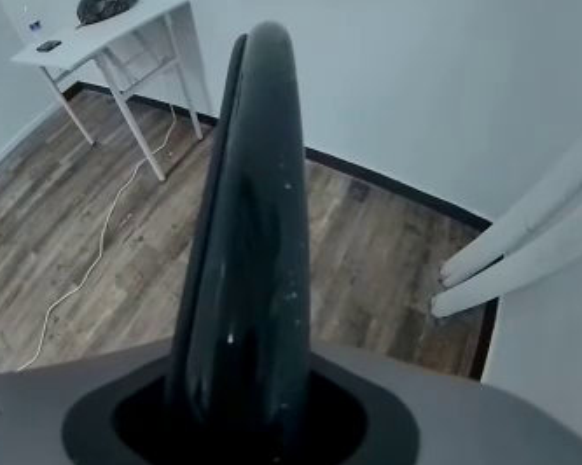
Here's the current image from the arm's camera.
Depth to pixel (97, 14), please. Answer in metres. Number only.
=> 0.774
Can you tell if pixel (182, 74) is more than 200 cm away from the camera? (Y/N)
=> N
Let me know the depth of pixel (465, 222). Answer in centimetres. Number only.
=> 122.8
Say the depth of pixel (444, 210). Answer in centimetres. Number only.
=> 123.9
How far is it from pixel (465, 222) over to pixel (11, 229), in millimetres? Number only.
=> 2653
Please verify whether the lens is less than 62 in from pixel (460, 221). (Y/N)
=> Y
